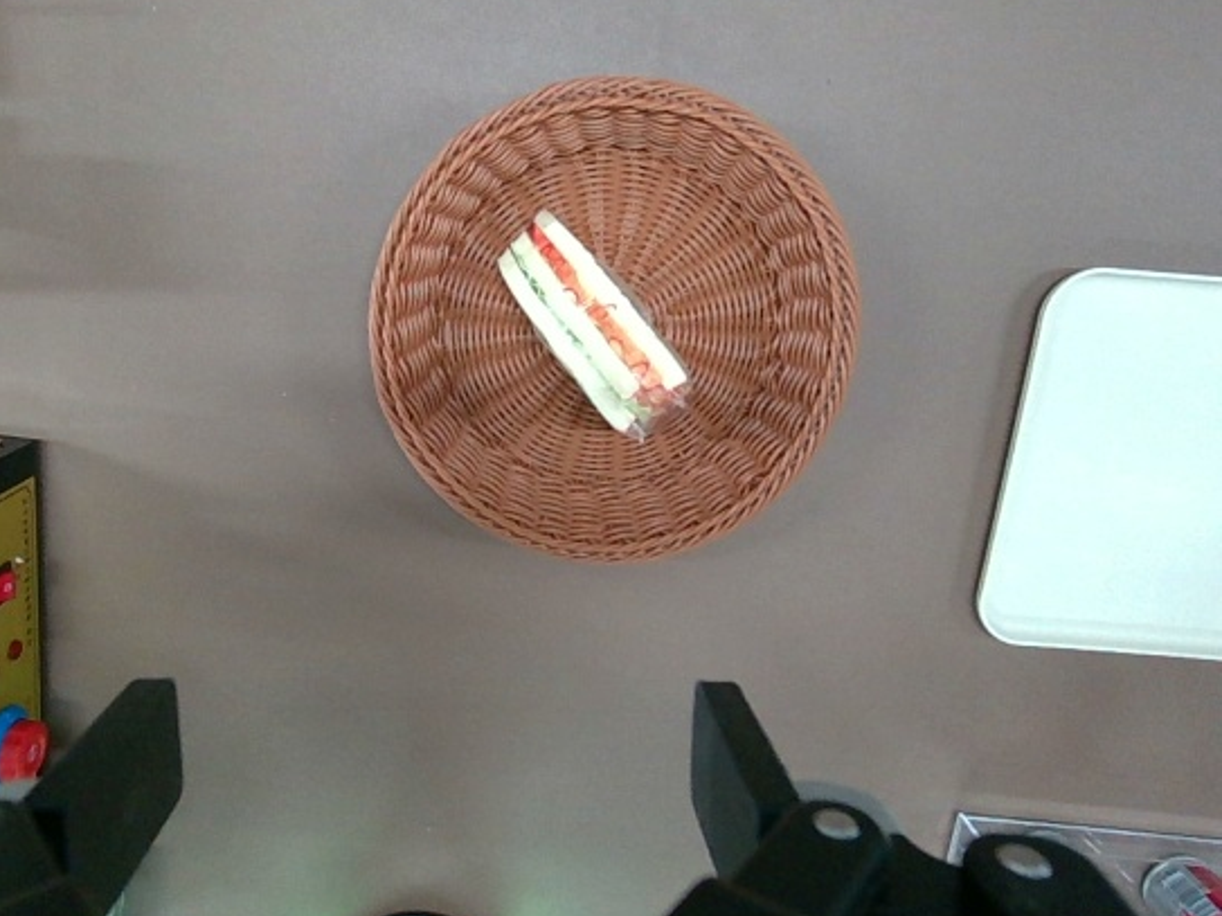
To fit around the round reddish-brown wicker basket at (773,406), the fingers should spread 0.288 metres.
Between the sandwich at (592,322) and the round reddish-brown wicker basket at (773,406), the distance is 0.149 metres.
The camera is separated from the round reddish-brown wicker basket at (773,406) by 0.558 metres.
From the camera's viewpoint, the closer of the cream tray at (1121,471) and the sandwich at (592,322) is the sandwich.
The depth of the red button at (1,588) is 0.565 metres.
